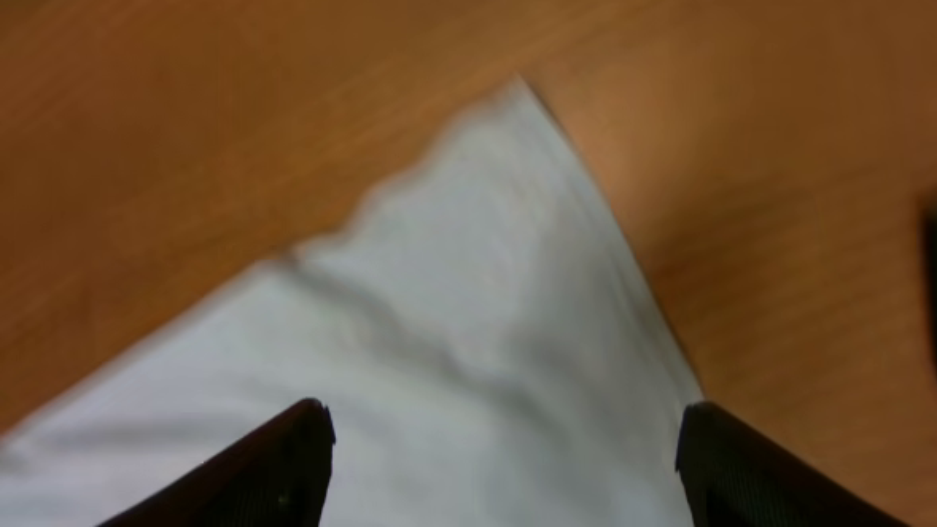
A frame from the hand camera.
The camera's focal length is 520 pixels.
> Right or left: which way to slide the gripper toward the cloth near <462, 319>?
Left.
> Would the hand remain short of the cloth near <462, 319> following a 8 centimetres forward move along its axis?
yep
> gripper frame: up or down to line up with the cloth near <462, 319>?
Down.
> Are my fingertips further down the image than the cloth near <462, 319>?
Yep.
